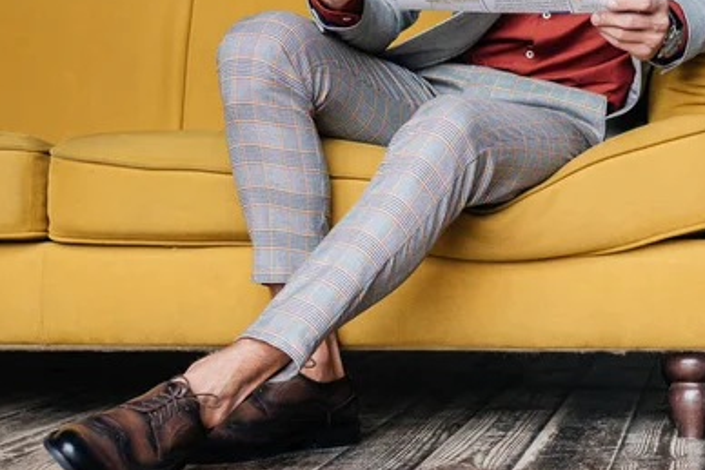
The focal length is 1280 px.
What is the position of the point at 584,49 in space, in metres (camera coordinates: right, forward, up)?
(0.33, 1.78, 0.26)

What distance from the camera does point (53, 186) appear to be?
6.03ft

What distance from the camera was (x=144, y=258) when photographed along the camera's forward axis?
1.81 m

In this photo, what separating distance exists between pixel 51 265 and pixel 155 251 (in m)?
0.15

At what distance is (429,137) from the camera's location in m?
1.44

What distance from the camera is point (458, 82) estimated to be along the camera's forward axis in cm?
179

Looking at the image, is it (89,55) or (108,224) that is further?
(89,55)

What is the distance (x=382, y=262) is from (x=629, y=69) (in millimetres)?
619

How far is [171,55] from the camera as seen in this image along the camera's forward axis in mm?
2467

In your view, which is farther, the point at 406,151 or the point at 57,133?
the point at 57,133

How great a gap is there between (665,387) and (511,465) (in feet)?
2.39

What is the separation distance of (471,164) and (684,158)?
291mm

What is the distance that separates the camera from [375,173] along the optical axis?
1547mm

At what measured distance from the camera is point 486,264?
1.67m

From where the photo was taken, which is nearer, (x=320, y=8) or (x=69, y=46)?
(x=320, y=8)

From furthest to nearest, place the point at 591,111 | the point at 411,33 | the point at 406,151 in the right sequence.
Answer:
the point at 411,33, the point at 591,111, the point at 406,151

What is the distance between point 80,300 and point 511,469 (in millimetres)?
699

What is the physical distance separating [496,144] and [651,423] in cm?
50

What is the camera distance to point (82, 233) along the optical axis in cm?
182

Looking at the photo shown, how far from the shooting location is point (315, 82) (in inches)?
62.3

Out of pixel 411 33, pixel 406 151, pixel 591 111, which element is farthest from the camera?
pixel 411 33

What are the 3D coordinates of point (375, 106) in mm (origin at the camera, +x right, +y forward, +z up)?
(30, 1683, 171)

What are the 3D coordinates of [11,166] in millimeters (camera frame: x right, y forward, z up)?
(-482, 1831, 98)
